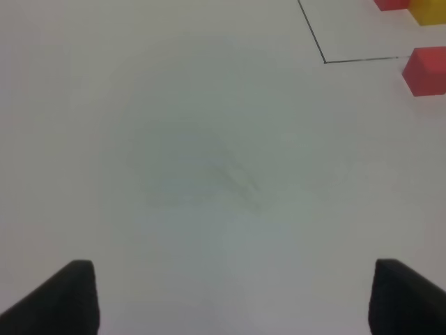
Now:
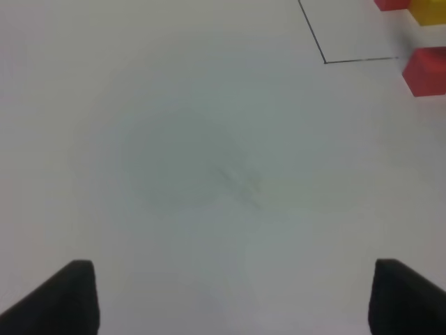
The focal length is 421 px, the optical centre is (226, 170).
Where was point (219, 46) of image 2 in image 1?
[219, 46]
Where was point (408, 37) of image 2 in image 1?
[407, 37]
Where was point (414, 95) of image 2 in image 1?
[414, 95]
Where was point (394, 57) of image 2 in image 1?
[393, 57]
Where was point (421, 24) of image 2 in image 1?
[420, 24]
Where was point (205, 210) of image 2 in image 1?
[204, 210]
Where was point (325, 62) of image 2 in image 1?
[325, 62]
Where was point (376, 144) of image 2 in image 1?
[376, 144]
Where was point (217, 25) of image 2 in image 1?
[217, 26]
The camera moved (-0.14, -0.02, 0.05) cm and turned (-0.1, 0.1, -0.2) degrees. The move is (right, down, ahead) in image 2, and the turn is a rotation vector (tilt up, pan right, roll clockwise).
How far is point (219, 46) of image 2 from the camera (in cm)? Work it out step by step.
Match in image 1: (219, 46)
Lens distortion: small
Corrected for the turn = (219, 46) rotated by (0.1, -0.1, 0.2) degrees = (219, 45)
Shift in y = 45 - 46 = -1 px, too small to triangulate
Estimated depth: about 53.7 cm
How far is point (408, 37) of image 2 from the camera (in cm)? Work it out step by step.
Match in image 1: (407, 37)
Lens distortion: small
Corrected for the turn = (407, 37) rotated by (0.1, -0.1, 0.2) degrees = (407, 37)
Shift in x = 407 - 408 = -1 px, too small to triangulate
Estimated depth: about 58.3 cm
